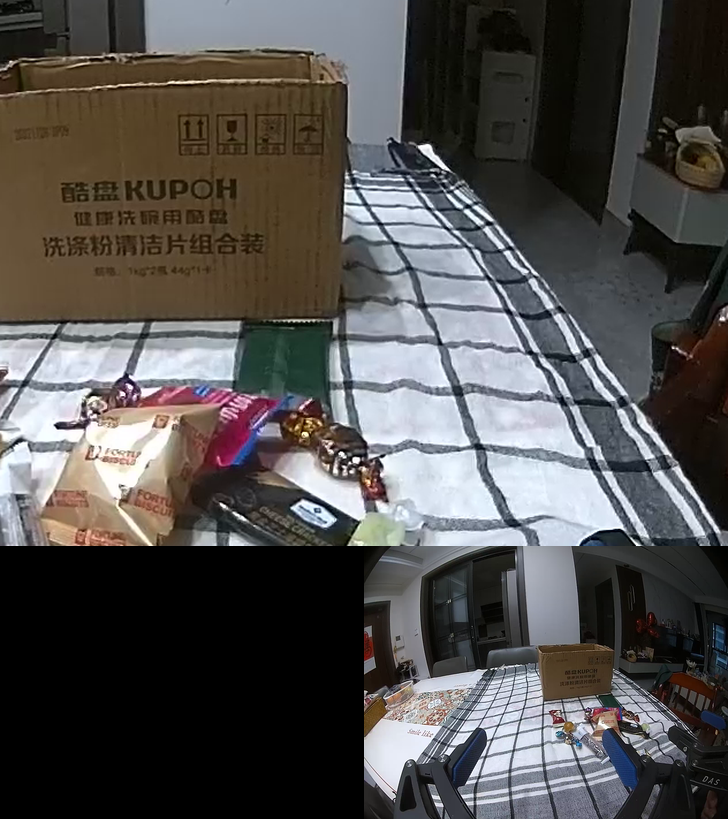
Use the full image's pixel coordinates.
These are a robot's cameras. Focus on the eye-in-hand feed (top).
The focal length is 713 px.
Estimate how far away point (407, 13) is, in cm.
139.3
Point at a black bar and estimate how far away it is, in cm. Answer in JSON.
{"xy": [291, 527], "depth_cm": 25.3}
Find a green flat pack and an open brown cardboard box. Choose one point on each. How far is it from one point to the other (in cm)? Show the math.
Green flat pack: pixel (286, 356), depth: about 37.3 cm
Open brown cardboard box: pixel (153, 192), depth: about 37.0 cm
Gap across the image: about 11.1 cm
Depth gap = 37.3 - 37.0 = 0.3 cm
Distance = sqrt(gap across the image^2 + depth gap^2) = sqrt(11.1^2 + 0.3^2) = 11.1 cm
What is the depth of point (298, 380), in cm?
35.2
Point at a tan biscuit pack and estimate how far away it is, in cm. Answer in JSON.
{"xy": [130, 480], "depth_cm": 24.5}
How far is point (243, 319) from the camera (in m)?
0.412
